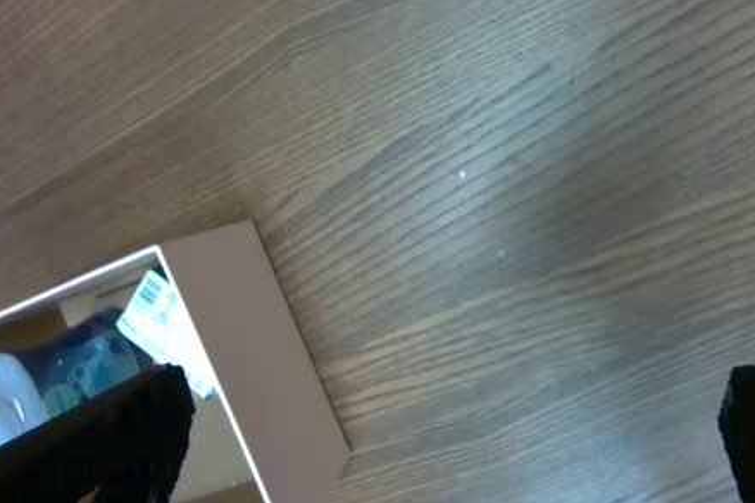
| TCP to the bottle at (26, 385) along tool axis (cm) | 18.0 |
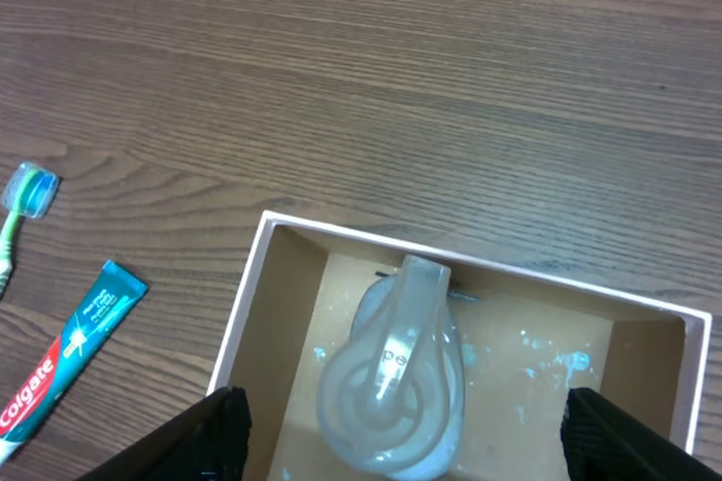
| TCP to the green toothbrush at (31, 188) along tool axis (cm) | 23.6 |
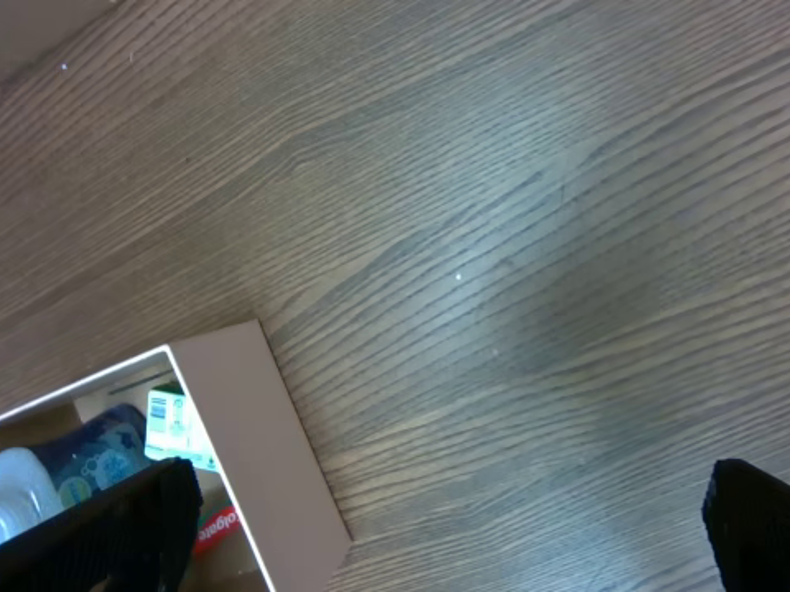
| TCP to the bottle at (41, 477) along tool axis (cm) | 17.9 |
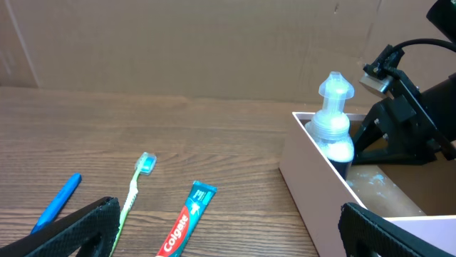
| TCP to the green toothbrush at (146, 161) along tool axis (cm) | 22.9 |
